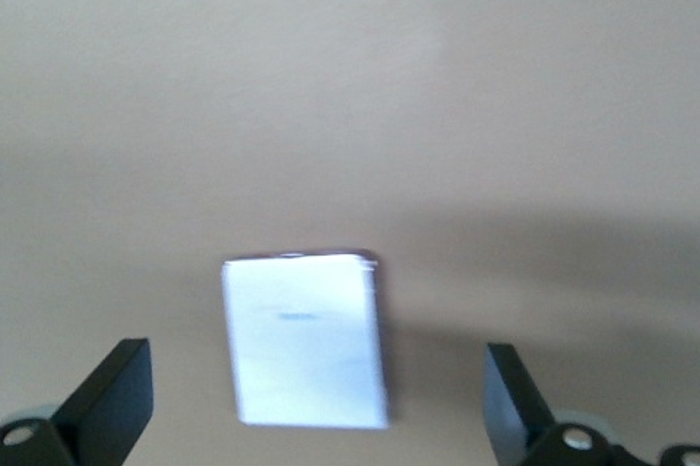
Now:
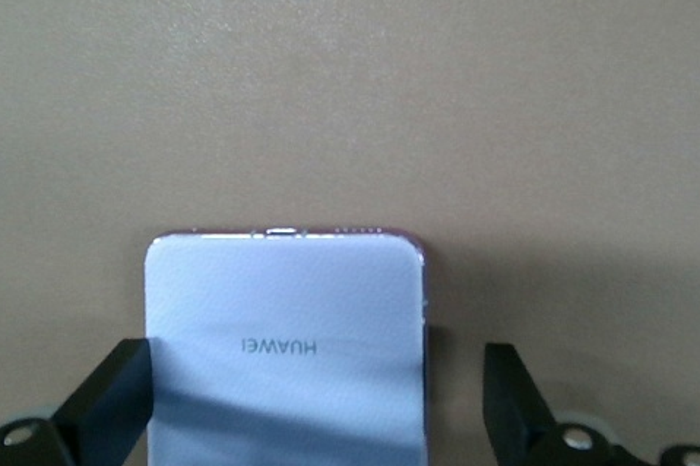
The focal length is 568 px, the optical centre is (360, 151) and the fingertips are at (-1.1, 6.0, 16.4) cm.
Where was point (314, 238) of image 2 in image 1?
[308, 259]
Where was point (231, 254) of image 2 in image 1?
[270, 271]
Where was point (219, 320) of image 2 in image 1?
[264, 303]
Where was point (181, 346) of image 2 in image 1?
[245, 318]
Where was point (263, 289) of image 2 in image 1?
[287, 289]
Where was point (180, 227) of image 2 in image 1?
[238, 252]
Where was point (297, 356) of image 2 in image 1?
[306, 322]
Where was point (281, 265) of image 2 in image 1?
[292, 273]
